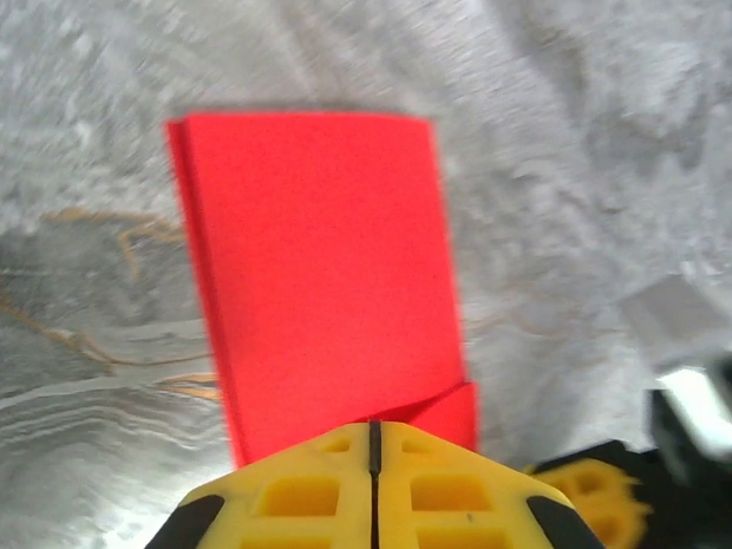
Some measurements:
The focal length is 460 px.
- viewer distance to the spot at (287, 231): 5.1 in
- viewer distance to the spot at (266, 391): 4.9 in
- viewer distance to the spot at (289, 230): 5.2 in
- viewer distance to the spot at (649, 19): 12.8 in
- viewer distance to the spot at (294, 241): 5.2 in
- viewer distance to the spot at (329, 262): 5.5 in
